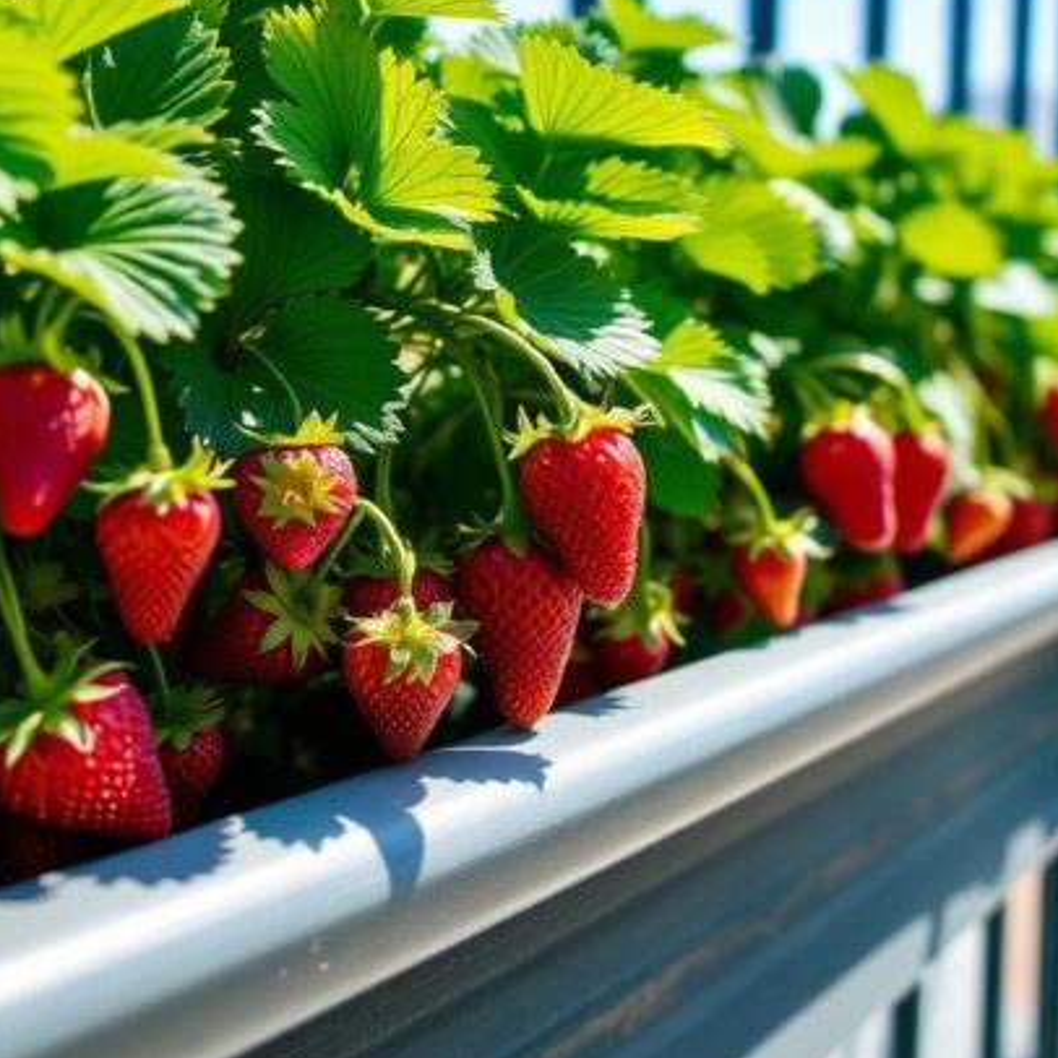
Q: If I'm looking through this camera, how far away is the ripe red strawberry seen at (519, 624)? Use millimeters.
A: The depth is 612 millimeters.
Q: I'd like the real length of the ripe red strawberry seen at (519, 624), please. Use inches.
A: I'd say 1.5 inches.
